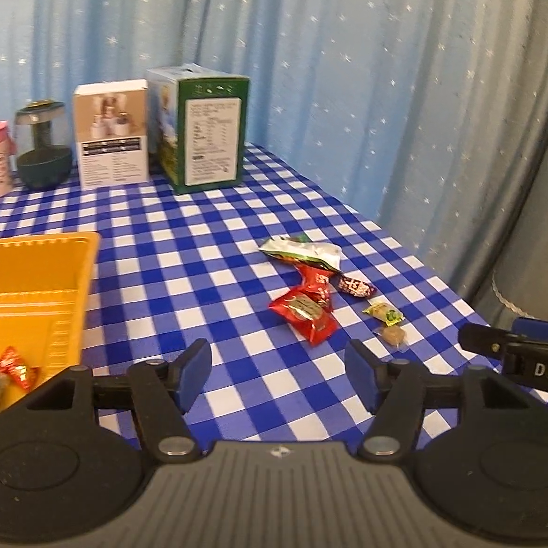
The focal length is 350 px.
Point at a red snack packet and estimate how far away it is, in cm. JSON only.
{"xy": [313, 322], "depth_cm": 35.5}
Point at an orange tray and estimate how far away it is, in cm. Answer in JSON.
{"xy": [19, 292], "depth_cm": 34.6}
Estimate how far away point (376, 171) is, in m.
1.097
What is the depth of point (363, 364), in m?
0.111
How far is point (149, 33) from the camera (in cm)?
62.2
